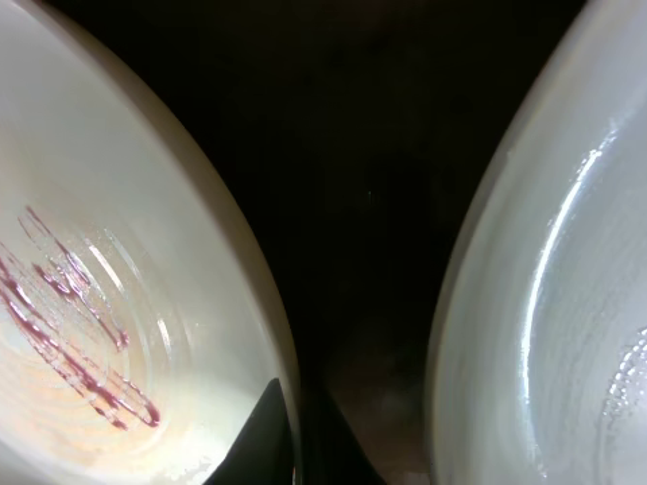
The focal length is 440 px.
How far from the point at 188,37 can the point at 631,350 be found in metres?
0.098

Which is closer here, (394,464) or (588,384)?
(588,384)

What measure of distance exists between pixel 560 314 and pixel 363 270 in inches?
1.44

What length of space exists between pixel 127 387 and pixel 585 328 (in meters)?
0.113

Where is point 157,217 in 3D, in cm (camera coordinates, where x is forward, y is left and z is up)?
(9.7, 3.8, 0.6)

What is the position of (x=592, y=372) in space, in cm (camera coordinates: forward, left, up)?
(8.4, -5.0, -2.4)

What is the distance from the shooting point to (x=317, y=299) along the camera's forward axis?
0.310ft

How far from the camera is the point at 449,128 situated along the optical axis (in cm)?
7.3

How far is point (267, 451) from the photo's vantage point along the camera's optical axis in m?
0.063

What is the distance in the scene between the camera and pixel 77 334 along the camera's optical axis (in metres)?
0.117

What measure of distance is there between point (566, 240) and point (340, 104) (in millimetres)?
46

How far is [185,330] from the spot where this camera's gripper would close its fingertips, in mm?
34

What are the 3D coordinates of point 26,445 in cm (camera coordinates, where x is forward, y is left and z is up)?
(14.7, 10.5, -7.1)

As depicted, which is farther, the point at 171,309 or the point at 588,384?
the point at 171,309

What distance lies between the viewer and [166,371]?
11.4cm

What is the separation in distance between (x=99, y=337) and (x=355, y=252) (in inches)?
3.01

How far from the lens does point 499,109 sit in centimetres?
7.0

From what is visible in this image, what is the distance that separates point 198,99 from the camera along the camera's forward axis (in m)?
0.084

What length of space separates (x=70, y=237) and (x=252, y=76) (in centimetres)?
6.4

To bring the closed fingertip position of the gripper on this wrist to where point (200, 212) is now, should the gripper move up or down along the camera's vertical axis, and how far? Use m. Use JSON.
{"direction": "up", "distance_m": 0.041}

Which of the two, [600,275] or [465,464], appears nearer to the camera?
[600,275]

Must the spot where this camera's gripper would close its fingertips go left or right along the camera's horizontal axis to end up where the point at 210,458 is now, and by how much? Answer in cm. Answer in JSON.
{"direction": "left", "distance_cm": 2.6}

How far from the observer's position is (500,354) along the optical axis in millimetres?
88

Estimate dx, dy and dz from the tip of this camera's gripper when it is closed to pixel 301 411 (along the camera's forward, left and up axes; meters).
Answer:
(-0.007, -0.002, 0.000)

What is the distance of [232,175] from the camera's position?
89 mm
